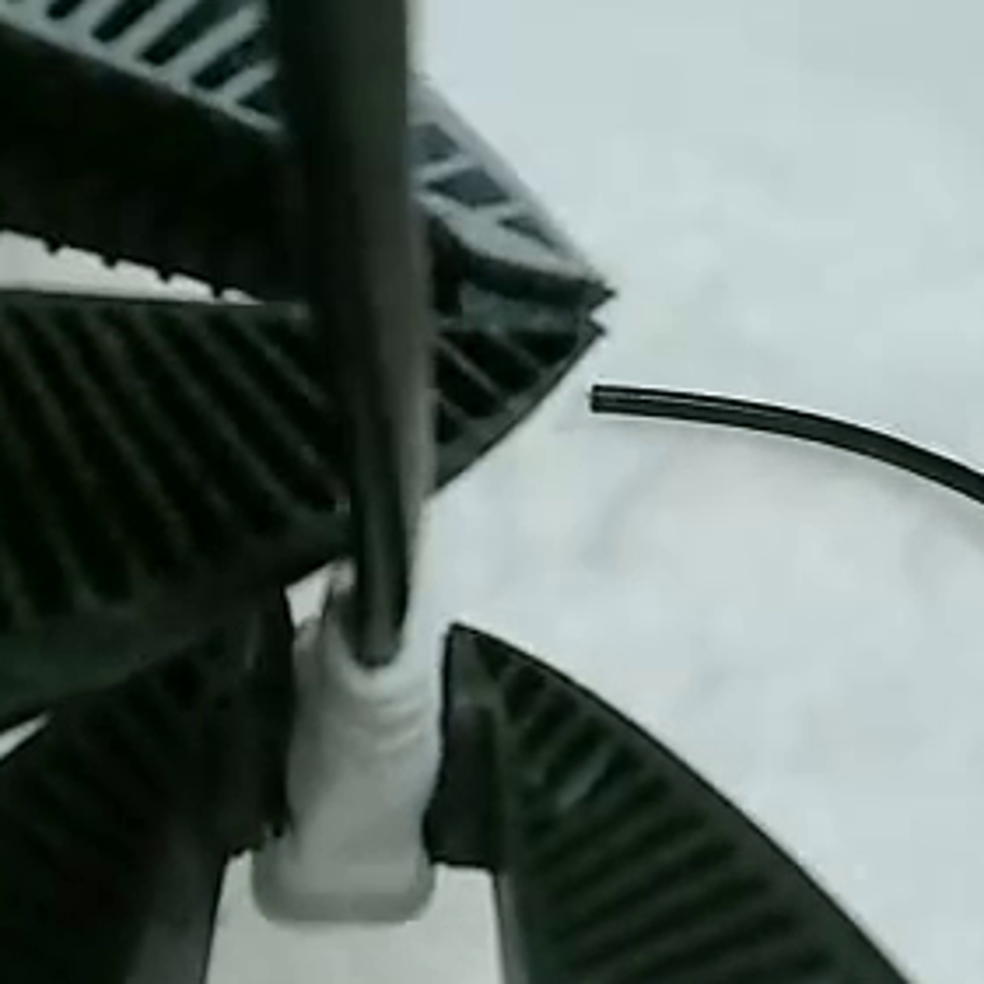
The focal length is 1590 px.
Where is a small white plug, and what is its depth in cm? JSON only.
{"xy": [337, 810], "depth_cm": 12.1}
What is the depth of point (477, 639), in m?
0.127
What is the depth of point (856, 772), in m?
0.221
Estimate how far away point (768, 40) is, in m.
0.326
